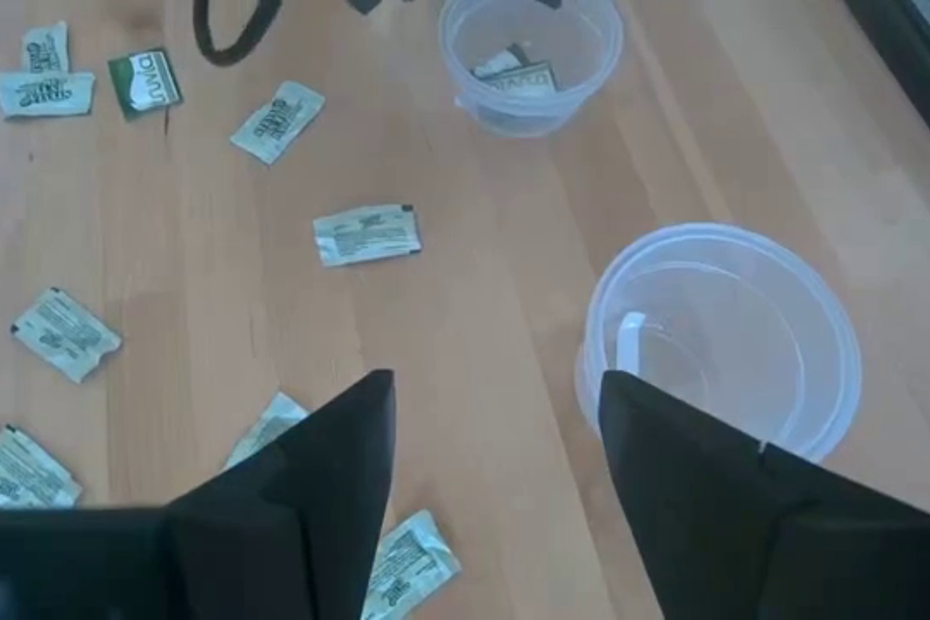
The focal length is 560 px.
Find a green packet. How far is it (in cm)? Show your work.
Pixel: (145, 80)
Endpoints: (115, 91), (172, 72)
Apparent size = √((172 − 115)² + (91 − 72)²) = 60 px
Actual size ≈ 4.0 cm
Distance = focal length × actual size ÷ apparent size = 560 × 4.0 ÷ 60 = 37.3 cm
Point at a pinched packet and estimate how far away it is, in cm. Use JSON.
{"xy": [33, 93], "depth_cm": 37.2}
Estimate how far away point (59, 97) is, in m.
0.37
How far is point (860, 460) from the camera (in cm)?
28.6
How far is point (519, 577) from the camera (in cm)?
26.8
